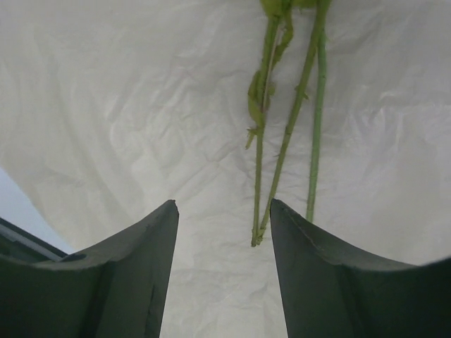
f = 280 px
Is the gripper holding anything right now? No, the gripper's fingers are open and nothing appears to be held between them.
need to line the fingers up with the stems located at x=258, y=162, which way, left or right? Right.
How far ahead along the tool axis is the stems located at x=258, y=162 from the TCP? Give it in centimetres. 6.9cm.
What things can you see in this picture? I can see a few green plant stems, a crinkled pale sheet, and two dark gripper fingers.
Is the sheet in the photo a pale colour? Yes, it's pale.
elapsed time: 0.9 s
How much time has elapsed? The elapsed time is 0.9 s.
